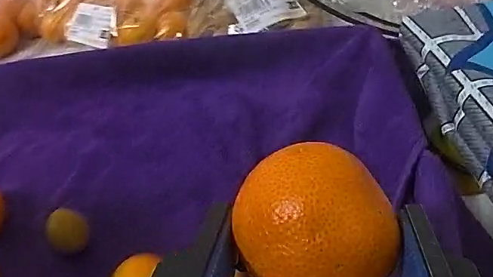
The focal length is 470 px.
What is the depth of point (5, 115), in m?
0.305
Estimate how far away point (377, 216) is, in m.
0.105
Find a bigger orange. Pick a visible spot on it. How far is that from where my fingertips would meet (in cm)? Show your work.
Where the fingertips would meet: pixel (320, 225), depth ~ 12.9 cm
Bigger orange: pixel (316, 226), depth ~ 9.9 cm
Forward = object depth - fingertip depth = 9.9 - 12.9 = -3.0 cm
Right of the fingertips ~ -0.1 cm
Down from the fingertips ~ -0.8 cm
Distance = sqrt(forward**2 + right**2 + down**2) = sqrt((-3.0)**2 + (-0.1)**2 + (-0.8)**2) = 3.1 cm
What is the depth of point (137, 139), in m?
0.291
